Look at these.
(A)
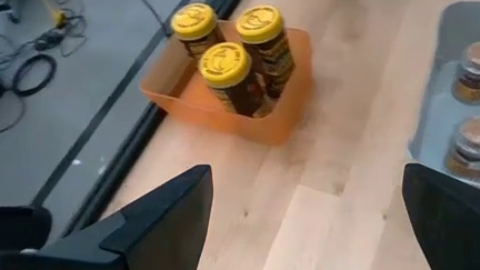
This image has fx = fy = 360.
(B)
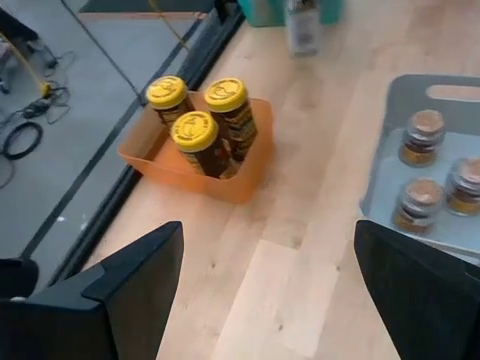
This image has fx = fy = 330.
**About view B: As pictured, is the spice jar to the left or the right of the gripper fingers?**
right

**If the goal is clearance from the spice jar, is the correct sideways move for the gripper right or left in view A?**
left

